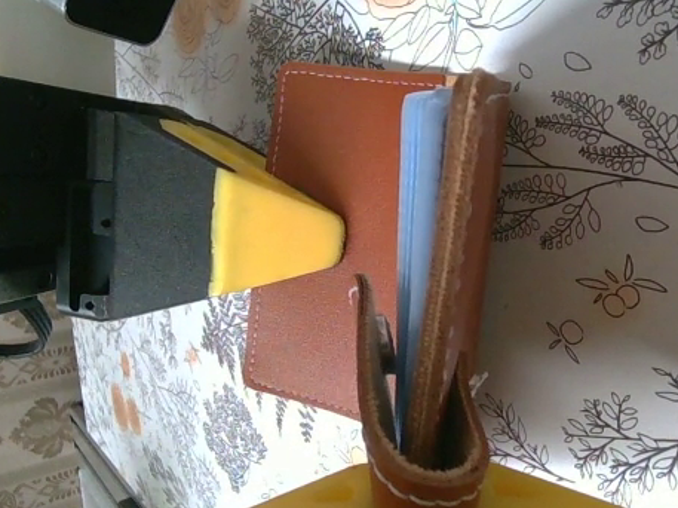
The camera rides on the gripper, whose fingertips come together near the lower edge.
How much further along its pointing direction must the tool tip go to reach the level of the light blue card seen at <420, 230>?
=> 0.6 cm
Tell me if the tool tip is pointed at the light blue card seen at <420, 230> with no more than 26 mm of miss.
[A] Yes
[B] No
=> [B]
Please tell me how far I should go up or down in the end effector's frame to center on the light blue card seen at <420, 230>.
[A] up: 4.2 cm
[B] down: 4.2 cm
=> [A]
